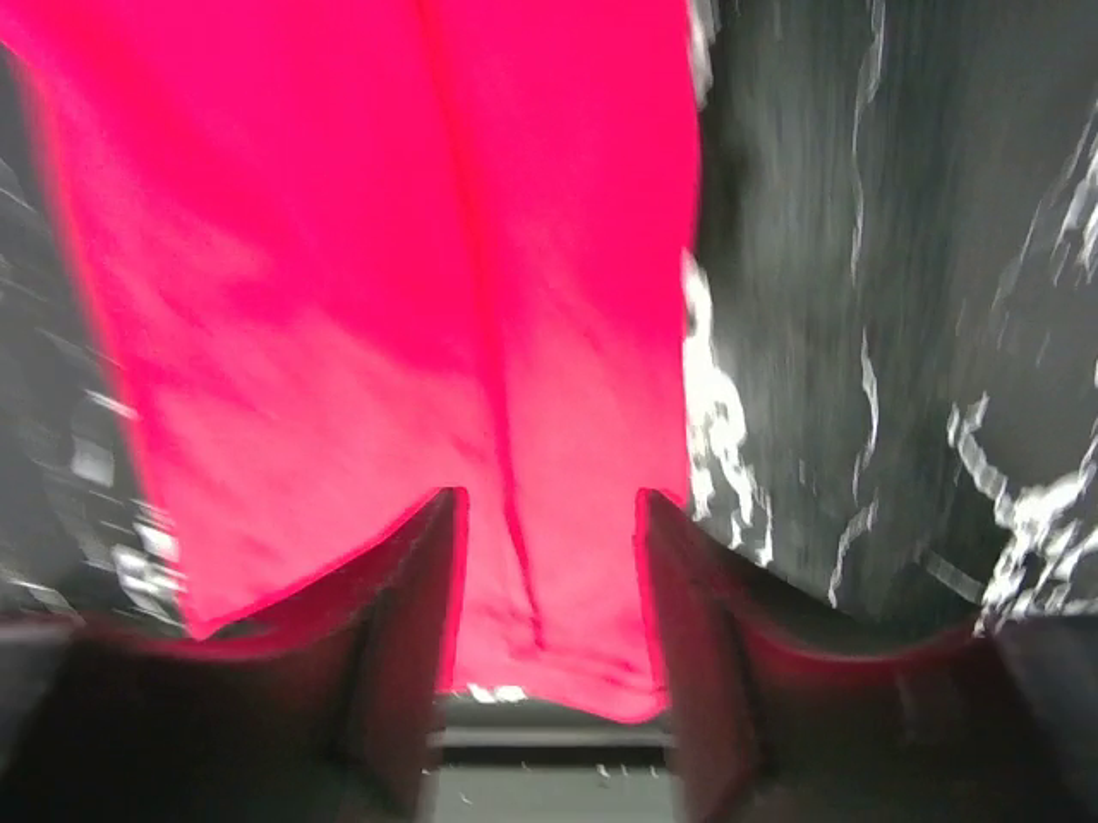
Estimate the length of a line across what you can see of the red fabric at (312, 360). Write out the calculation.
Physical span: about 19.1 cm
Endpoints: (112, 360), (680, 360)
Span in pixels = 680 - 112 = 568 px
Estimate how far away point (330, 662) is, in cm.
6.8
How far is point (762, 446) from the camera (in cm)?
22.0
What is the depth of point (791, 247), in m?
0.192
